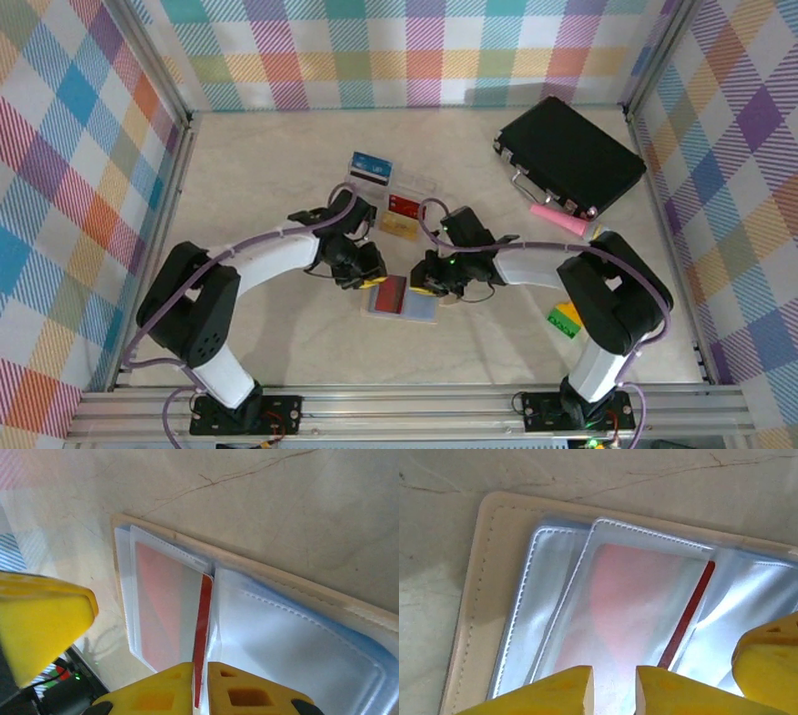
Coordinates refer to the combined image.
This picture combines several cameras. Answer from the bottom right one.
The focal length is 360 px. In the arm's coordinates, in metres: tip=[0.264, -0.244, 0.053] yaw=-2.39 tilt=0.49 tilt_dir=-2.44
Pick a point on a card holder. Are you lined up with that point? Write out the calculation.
Card holder: pixel (478, 594)
Spot straight below the gripper: (563, 610)
Gap right in the image ≈ -0.025 m
Gap up in the image ≈ 0.015 m
Image right, in the arm's axes = (cos(yaw), sin(yaw)) = (cos(-2.39), sin(-2.39)) = (-0.731, -0.683)
Image up, in the arm's axes = (-sin(yaw), cos(yaw)) = (0.683, -0.731)
Move = gap right * image right + gap up * image up = -0.025 * (-0.731, -0.683) + 0.015 * (0.683, -0.731) = (0.029, 0.006) m
Goal = tip + move = (0.264, -0.244) + (0.029, 0.006) = (0.293, -0.238) m
Length of the move = sqrt(0.029^2 + 0.006^2) = 0.030 m
Lined up (within 0.02 m)? 0.030 >= 0.02, so no
